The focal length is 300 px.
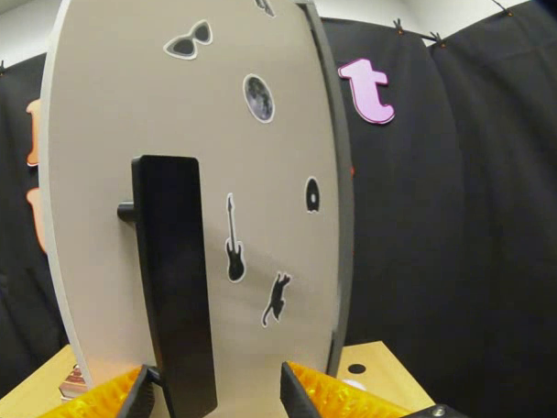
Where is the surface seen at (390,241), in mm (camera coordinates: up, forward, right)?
(-47, 391, 159)

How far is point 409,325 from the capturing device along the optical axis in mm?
398

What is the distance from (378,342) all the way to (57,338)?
0.526 metres

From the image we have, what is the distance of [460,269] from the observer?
400 mm

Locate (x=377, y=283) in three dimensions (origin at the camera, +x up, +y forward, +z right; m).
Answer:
(-0.114, 0.392, 0.146)

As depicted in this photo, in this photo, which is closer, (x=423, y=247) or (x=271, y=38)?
(x=271, y=38)

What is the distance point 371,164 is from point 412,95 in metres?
0.154

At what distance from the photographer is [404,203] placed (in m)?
0.391

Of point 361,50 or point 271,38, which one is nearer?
point 271,38

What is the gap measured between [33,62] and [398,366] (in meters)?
0.754

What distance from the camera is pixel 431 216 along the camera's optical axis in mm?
395

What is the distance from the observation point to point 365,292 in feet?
1.282

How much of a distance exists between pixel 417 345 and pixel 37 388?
55.2 centimetres

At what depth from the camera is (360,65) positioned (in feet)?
1.254

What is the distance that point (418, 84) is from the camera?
1.288ft

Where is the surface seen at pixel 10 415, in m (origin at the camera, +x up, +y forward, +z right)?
(-0.244, 0.129, -0.261)

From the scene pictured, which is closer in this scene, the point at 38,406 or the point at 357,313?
the point at 38,406

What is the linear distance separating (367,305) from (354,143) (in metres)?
0.253

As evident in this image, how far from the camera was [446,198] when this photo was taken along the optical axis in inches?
15.61

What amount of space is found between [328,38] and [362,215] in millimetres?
304

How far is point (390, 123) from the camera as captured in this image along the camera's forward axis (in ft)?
1.272
